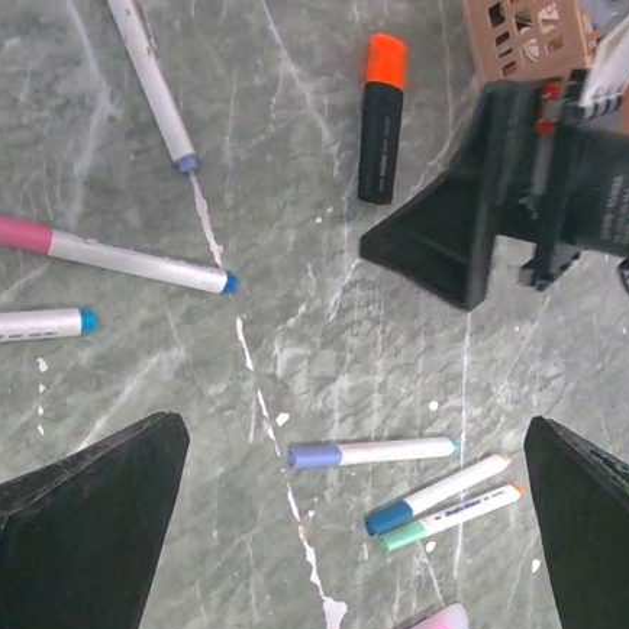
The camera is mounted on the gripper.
How far forward of the tool tip is the small blue-lilac plastic cap at (309, 455), along the tool axis (mm)? A rough figure will do. Format: JSON
Answer: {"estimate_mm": 102}
What's the distance between the gripper's fingertips and the orange cap at (386, 57) (mm)? A rough figure will do. Format: JSON
Answer: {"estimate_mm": 319}
In which lateral direction, left or right, does the small blue-lilac plastic cap at (309, 455) sit relative to the gripper? Format: JSON
Answer: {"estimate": "left"}
